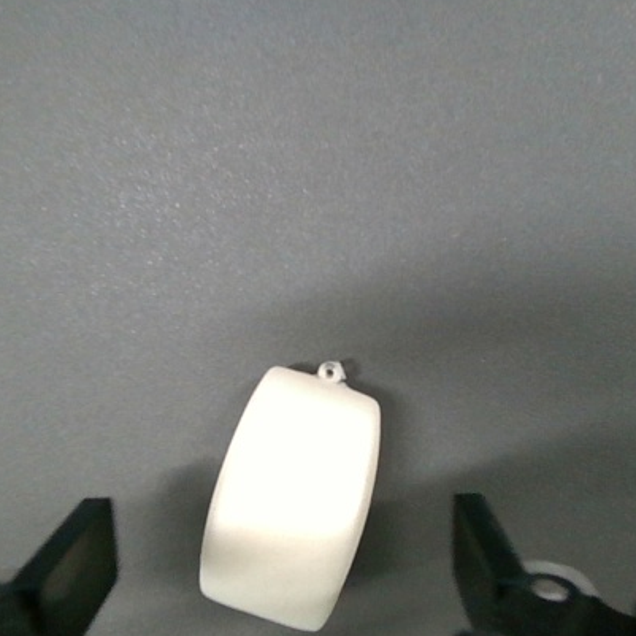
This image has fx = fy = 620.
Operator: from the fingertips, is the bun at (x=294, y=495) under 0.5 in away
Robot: nope
